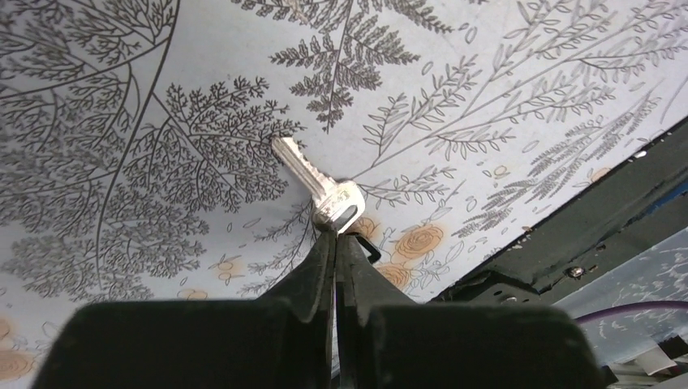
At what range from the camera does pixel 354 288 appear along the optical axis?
8.5cm

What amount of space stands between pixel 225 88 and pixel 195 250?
8.2cm

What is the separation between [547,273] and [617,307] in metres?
0.131

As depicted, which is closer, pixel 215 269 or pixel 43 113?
pixel 43 113

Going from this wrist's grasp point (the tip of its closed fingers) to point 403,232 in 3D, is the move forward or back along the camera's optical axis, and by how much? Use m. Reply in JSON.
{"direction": "forward", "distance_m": 0.034}

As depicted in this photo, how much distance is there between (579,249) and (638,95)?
0.123 m

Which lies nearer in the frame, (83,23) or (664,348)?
(83,23)

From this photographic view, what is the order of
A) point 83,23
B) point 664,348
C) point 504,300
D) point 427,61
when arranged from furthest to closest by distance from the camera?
1. point 664,348
2. point 504,300
3. point 427,61
4. point 83,23

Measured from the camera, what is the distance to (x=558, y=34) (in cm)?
12.0

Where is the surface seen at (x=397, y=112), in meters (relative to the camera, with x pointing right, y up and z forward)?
(0.019, 0.032, 0.129)

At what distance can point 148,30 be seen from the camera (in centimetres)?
9.3

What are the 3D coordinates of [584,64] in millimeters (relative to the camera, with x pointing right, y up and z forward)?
(92, 51, 132)

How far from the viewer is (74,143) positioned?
0.110m

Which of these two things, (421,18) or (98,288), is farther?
(98,288)

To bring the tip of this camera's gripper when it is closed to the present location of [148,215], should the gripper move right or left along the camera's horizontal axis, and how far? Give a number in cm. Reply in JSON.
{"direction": "left", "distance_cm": 7.6}

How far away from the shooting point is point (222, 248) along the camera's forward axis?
161mm

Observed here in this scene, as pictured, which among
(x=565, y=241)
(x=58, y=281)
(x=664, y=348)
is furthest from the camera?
(x=664, y=348)

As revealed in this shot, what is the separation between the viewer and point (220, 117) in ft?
0.379

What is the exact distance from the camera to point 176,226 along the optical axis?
0.476 feet

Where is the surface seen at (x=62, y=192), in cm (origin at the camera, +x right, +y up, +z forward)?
(-10.0, 0.2, 12.2)

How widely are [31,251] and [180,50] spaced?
10.8 cm

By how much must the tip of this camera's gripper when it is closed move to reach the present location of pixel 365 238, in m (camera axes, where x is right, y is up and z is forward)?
(0.012, -0.002, 0.028)

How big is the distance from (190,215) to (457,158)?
117 millimetres

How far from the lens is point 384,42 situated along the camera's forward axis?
4.31 inches

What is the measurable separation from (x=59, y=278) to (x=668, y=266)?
431 millimetres

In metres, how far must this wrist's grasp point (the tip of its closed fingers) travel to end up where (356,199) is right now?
0.020

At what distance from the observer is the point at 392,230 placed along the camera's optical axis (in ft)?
0.589
